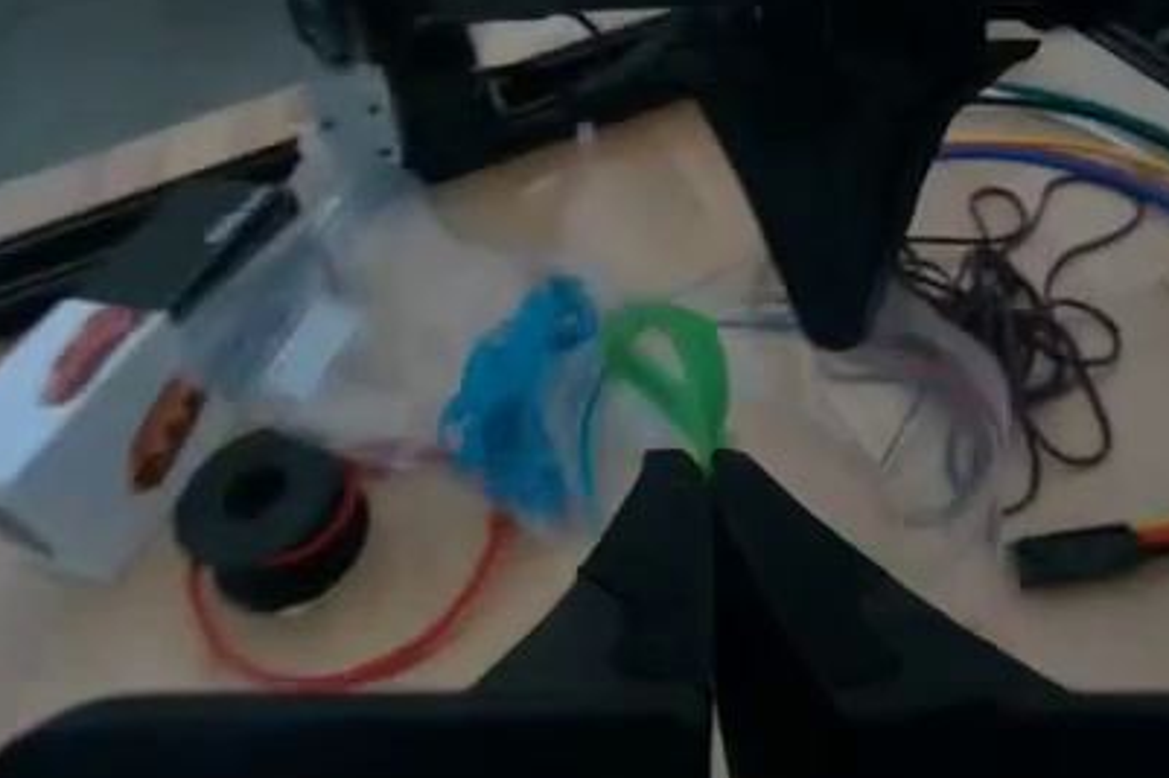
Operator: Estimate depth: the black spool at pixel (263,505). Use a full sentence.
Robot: The range from the camera to the black spool at pixel (263,505) is 36.6 cm.
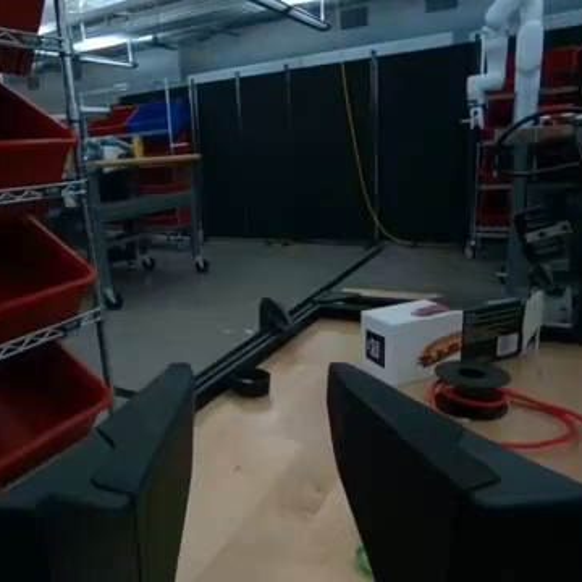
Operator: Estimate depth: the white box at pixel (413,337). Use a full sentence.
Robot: The range from the camera to the white box at pixel (413,337) is 55.6 cm.
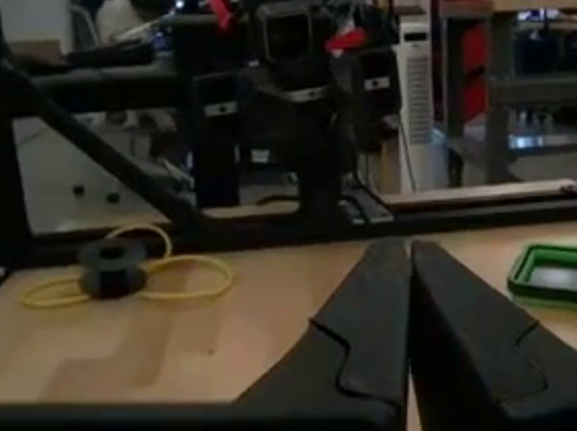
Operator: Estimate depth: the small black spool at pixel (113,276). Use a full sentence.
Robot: The range from the camera to the small black spool at pixel (113,276) is 65.5 cm.
